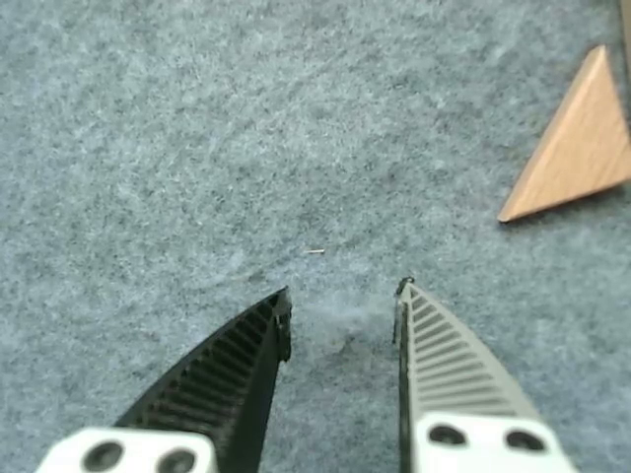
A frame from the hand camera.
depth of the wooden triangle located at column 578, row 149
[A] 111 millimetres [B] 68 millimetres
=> A
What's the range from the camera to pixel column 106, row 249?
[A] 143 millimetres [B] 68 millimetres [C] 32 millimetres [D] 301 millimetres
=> A
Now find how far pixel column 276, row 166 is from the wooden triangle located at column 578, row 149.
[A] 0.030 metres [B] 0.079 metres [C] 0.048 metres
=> B
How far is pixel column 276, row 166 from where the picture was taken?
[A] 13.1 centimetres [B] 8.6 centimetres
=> A
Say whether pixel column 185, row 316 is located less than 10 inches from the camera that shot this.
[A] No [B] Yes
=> B
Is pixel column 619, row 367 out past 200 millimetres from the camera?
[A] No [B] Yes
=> A
